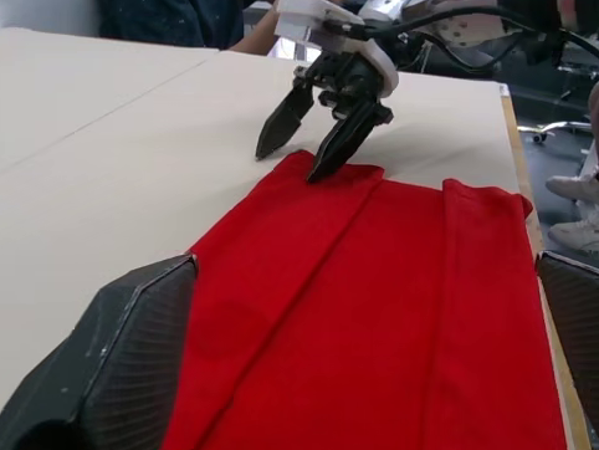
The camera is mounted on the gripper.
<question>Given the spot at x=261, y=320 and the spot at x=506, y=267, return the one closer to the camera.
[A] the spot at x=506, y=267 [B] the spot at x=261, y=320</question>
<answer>B</answer>
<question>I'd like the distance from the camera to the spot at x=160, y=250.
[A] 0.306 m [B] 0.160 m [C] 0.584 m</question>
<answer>A</answer>
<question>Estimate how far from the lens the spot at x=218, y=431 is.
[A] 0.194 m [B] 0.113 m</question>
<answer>A</answer>
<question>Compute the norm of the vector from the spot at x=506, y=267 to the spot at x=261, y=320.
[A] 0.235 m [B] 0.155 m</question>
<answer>B</answer>
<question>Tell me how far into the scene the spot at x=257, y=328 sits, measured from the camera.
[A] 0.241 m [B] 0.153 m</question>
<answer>A</answer>
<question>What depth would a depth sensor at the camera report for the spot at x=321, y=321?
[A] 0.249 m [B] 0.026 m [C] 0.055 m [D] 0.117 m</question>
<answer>A</answer>
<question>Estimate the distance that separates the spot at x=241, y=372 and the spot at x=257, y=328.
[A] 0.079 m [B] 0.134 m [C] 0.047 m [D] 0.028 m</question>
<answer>D</answer>
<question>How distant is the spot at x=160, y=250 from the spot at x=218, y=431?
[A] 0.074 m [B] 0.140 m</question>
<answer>B</answer>
